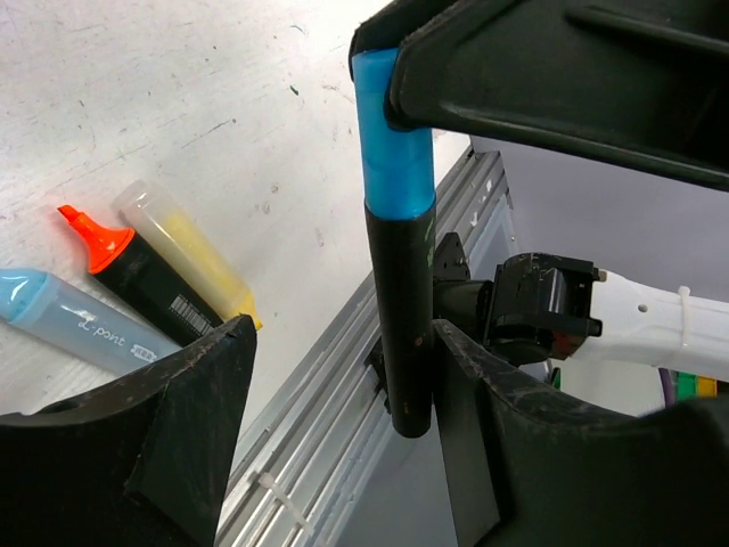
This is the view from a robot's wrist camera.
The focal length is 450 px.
Need to know how much deeper the spot at (x=26, y=207) is than the black barrel at (x=406, y=308). -> 2.7 inches
Find the distance between the spot at (x=62, y=294) and the camera. -> 7.0 inches
How far does the camera sit from the spot at (x=147, y=445)? -> 2.9 inches
How much extra distance from the camera does the spot at (x=203, y=202) have compared with the spot at (x=399, y=68)? -> 6.7 inches
